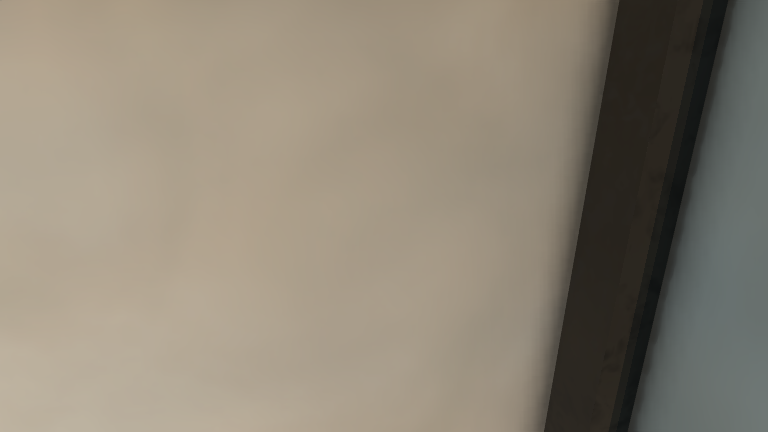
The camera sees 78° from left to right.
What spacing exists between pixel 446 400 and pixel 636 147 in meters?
0.396

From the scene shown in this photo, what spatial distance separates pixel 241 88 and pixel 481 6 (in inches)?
10.43

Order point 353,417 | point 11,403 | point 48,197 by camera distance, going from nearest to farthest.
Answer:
point 48,197
point 11,403
point 353,417

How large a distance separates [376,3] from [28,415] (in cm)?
56.4

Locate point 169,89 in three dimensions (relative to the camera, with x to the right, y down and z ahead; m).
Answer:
(-0.204, -0.120, 0.448)

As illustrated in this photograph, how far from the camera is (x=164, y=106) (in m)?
0.451

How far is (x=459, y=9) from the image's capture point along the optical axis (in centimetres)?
49.7

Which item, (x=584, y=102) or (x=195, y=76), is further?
(x=584, y=102)

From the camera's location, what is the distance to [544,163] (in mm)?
575

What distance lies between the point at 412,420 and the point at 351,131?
39.4 centimetres

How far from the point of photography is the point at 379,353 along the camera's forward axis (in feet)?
1.940

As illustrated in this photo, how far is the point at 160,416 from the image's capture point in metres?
0.540

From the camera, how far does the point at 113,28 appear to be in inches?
16.66

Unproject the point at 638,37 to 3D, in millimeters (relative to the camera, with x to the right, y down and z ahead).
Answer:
(266, -187, 494)

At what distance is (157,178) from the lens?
468 millimetres

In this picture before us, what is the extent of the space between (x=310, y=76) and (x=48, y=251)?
0.308 m

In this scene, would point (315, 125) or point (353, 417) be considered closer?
point (315, 125)

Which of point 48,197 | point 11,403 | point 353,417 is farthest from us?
point 353,417

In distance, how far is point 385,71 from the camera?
1.625 feet

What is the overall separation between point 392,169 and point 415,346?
0.233m

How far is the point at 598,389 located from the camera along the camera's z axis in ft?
1.859

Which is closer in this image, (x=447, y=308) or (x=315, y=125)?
(x=315, y=125)

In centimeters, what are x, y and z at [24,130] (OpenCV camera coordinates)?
(-32.5, -7.7, 42.8)
